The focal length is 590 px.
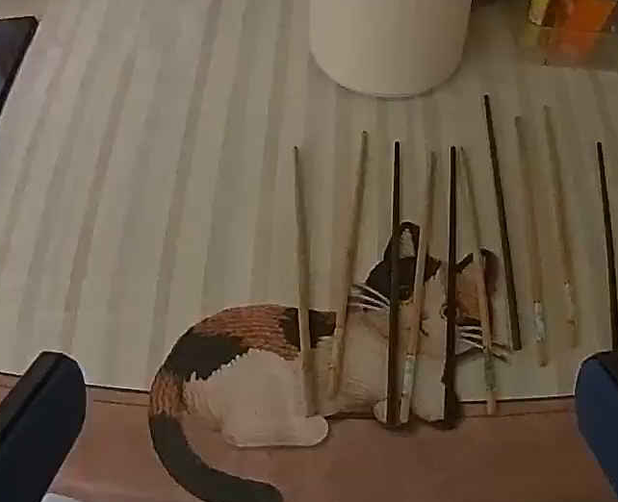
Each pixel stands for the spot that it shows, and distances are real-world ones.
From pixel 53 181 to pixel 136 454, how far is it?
25.4cm

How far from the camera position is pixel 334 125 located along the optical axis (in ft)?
1.67

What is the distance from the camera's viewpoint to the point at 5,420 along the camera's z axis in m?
0.09

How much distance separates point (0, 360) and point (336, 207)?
1.007 ft

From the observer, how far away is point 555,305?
431mm

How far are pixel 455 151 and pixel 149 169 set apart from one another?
267 mm

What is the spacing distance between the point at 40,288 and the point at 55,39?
28.7 centimetres

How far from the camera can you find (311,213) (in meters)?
0.48

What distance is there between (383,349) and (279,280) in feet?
0.31

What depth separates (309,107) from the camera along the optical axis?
51.8 cm

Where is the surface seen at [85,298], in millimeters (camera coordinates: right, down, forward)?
(-180, 41, 452)

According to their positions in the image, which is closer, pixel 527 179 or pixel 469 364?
pixel 469 364

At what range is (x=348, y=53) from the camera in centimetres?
47.5

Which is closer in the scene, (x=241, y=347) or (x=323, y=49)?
(x=241, y=347)

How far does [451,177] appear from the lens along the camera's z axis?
1.573 ft

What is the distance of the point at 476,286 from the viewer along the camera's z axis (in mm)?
441

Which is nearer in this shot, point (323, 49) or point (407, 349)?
point (407, 349)

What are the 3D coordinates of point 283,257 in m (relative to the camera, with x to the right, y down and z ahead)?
(-0.020, 0.005, 0.461)

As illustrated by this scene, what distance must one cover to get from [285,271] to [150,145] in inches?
6.80

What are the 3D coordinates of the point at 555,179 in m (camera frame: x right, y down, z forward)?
(0.213, -0.059, 0.476)

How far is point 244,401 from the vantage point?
16.36 inches
